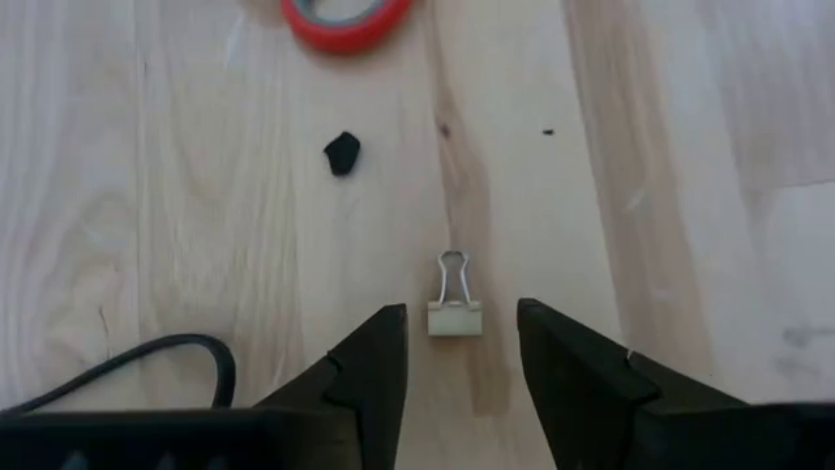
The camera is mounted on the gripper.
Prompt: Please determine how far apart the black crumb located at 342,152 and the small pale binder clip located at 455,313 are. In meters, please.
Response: They're about 0.063 m apart.

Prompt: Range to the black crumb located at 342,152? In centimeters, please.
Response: It's 13.6 cm away.

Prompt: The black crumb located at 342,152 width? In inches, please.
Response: Roughly 0.5 in.

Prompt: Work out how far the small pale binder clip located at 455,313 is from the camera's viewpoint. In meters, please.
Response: Its depth is about 0.132 m.

